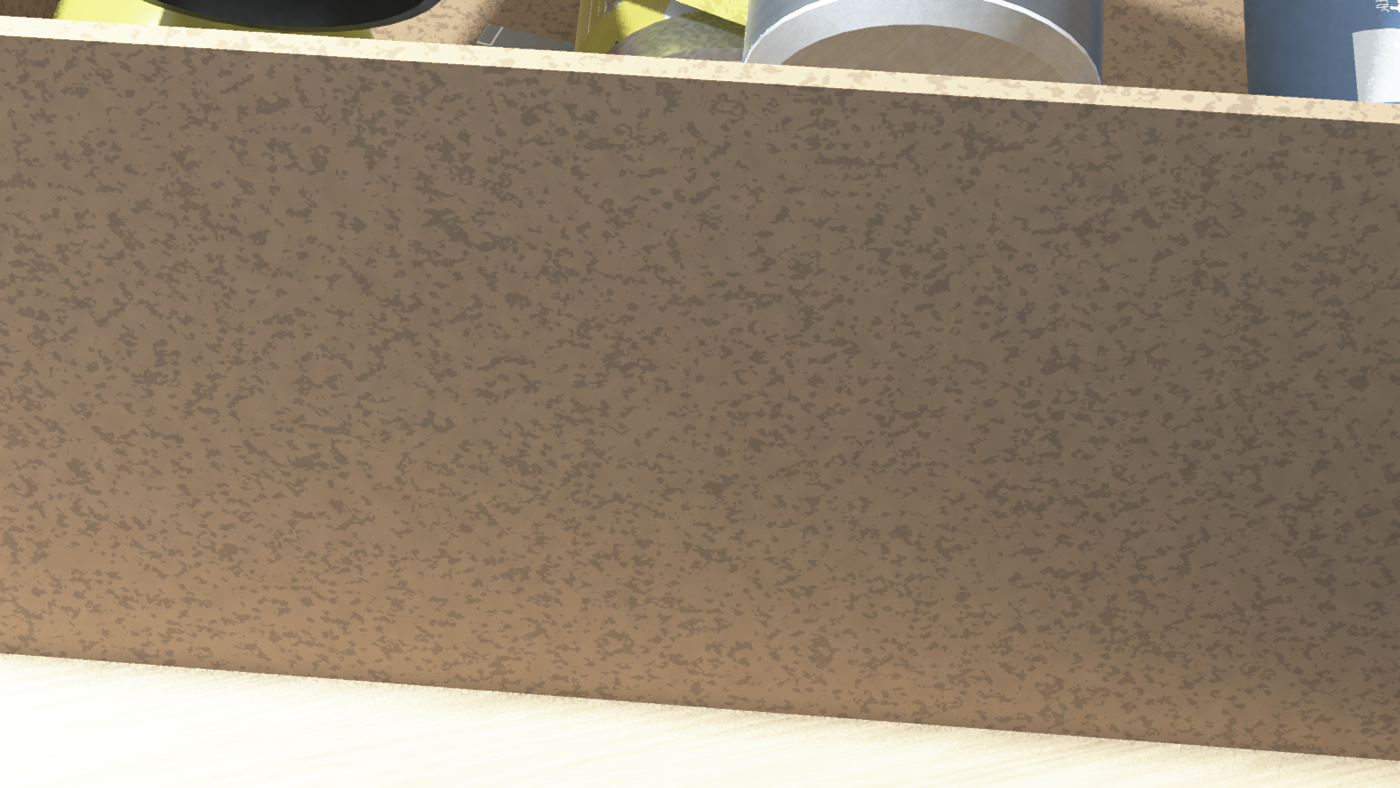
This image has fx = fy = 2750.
**Question:** What depth would a depth sensor at the camera report for the spot at [154, 743] in cm? Number only.
**Answer:** 56.6

**Question:** Say the depth of the spot at [1388, 629]. Use cm. Number only.
**Answer:** 53.4

**Question:** which is nearer, the spot at [109, 234] or the spot at [18, 766]
**Answer:** spot at [109, 234]

**Question:** The spot at [150, 434] to the spot at [1388, 629], how far in cm? Number only.
**Answer:** 24.2

**Question:** What's the as-the-crow-flies distance from the spot at [18, 766] to the spot at [1250, 541] in cm? Number only.
**Answer:** 25.2

**Question:** Guess how far the spot at [1293, 92] is from the lens. Use cm. Number only.
**Answer:** 56.0

**Question:** How far does the camera sit from the spot at [150, 434] in cm? Number only.
**Answer:** 52.6

